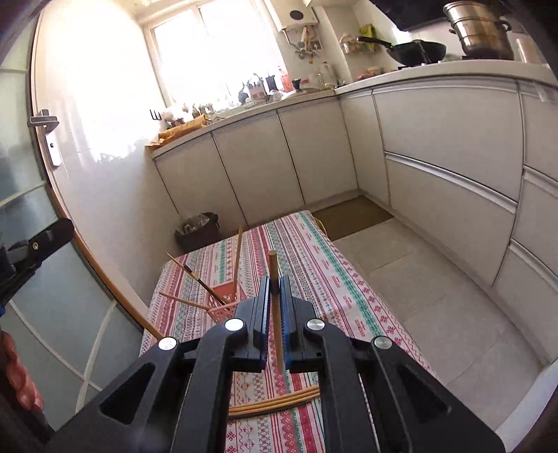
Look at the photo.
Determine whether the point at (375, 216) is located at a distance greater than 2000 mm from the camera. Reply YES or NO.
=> NO
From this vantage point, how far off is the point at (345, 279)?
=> 466 mm
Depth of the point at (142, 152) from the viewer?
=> 1001 mm
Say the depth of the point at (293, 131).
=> 1176 mm
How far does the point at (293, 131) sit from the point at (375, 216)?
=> 701 mm
